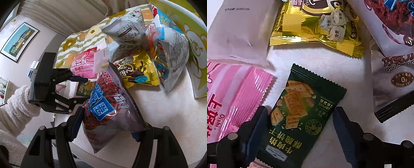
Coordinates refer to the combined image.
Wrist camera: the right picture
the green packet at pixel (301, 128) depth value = 11.9 cm
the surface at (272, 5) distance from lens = 12.4 cm
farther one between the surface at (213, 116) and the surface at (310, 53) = the surface at (310, 53)
